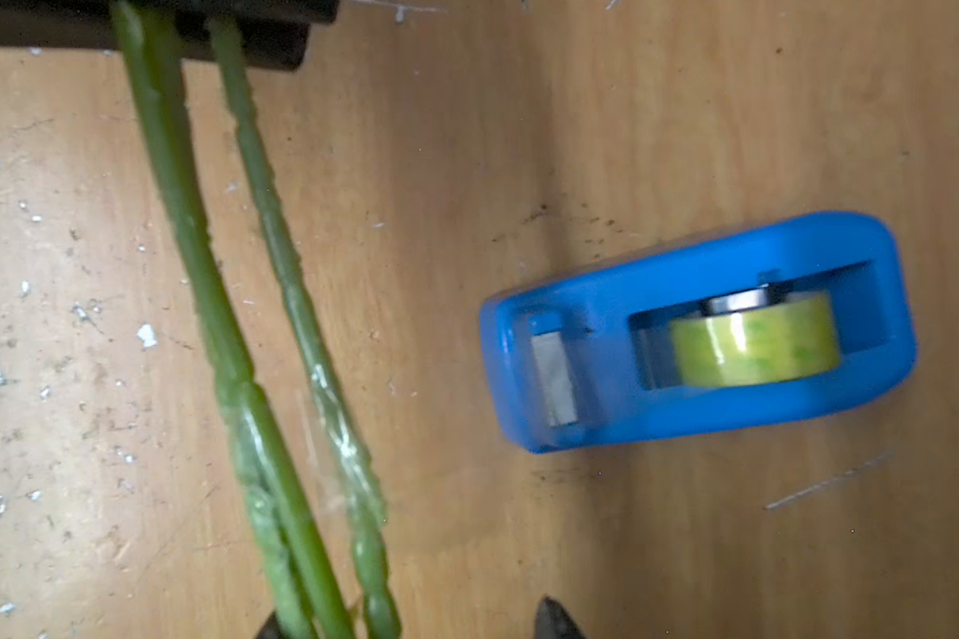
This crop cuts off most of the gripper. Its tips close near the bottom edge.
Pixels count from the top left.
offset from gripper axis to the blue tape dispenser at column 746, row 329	Right: 9.2 centimeters, up: 2.4 centimeters.
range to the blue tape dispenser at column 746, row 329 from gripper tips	11.7 centimeters.
